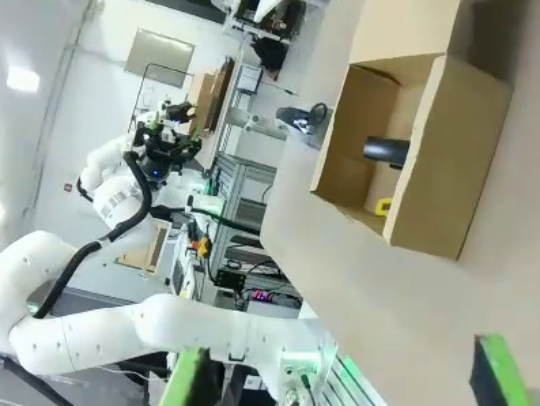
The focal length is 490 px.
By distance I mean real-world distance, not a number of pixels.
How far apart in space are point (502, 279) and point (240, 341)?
630mm

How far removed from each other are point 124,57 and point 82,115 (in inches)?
35.46

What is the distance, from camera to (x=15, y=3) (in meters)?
3.377

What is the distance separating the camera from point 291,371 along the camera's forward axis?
961 millimetres

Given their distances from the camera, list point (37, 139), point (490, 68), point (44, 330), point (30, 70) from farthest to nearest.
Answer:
1. point (37, 139)
2. point (30, 70)
3. point (44, 330)
4. point (490, 68)

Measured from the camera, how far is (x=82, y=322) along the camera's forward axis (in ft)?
2.801

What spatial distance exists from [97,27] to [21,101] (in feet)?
6.277

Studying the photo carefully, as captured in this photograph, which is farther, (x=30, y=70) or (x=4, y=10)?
(x=30, y=70)

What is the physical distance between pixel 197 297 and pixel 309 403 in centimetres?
157.2

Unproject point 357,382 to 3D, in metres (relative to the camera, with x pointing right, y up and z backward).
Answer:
(0.150, -0.318, -0.824)

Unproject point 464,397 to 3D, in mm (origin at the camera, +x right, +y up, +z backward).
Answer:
(172, -175, -393)

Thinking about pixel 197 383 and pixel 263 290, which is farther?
pixel 263 290

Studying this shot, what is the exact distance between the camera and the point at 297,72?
4.401 metres

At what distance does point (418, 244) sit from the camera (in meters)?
0.441

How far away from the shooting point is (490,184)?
17.11 inches

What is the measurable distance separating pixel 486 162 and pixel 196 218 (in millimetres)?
2059

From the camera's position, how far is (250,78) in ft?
18.428

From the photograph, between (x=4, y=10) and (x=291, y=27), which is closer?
(x=4, y=10)

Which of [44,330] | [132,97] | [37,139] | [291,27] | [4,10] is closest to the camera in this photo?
[44,330]

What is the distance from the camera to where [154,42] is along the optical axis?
5987 millimetres

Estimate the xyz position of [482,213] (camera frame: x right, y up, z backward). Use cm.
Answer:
(20.2, -0.9, -43.8)

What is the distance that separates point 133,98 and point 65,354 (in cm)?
564.9

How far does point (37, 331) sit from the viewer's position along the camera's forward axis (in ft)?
2.696
